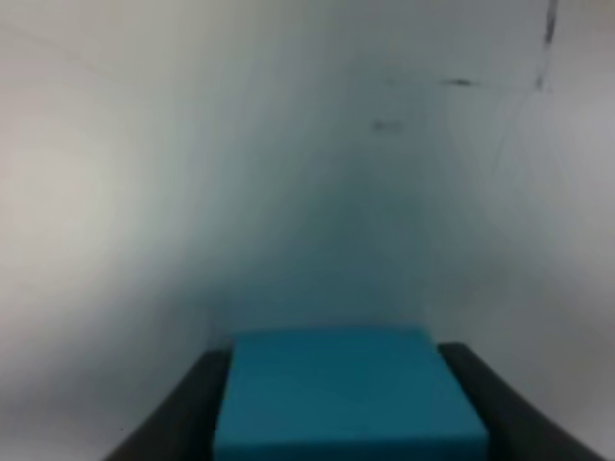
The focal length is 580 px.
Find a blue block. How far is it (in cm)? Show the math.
Pixel: (340, 394)
Endpoints: (225, 394), (463, 394)
Apparent span = 463 − 225 = 238 px
True span ≈ 4.2 cm
Depth = focal length × true span / apparent span = 580 × 4.2 / 238 = 10.2 cm
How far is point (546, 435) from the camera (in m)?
0.098
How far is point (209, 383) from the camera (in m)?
0.110
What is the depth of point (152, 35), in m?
0.100
